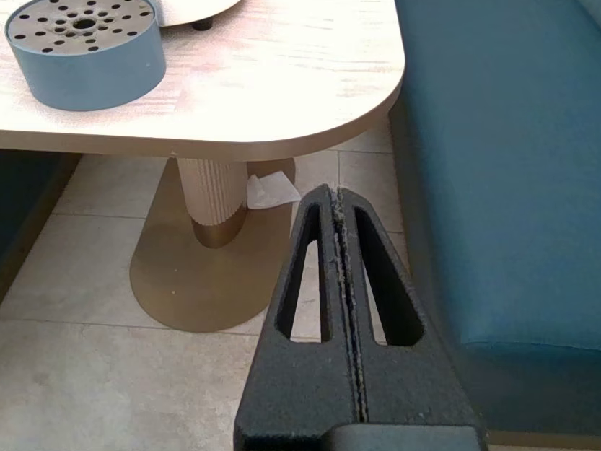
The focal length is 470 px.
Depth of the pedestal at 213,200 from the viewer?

about 42.7 inches

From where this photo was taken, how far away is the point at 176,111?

about 14.7 inches

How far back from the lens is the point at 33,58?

about 13.4 inches

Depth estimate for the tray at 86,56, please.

about 13.4 inches

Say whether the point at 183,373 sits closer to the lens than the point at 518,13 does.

yes

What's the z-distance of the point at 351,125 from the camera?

about 14.7 inches

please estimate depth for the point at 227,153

about 14.0 inches

